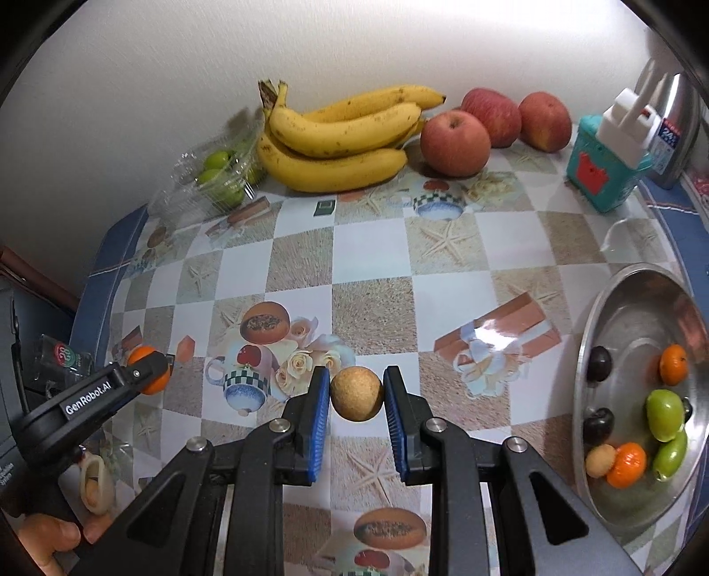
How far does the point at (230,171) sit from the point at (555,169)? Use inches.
15.2 inches

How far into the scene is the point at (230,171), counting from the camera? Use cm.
26.8 centimeters

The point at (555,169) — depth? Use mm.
224 millimeters

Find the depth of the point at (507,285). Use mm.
193 millimeters

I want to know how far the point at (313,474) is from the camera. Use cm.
6.5 centimeters

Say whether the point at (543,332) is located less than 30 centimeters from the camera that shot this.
yes

